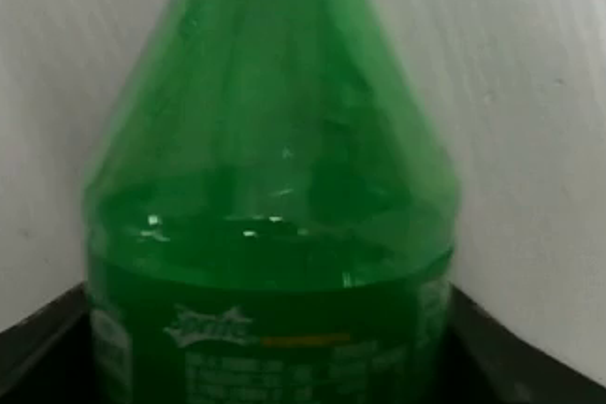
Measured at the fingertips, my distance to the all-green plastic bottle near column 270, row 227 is 2 in.
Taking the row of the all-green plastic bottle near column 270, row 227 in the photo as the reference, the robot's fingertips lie below it.
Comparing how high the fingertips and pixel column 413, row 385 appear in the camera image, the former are higher.
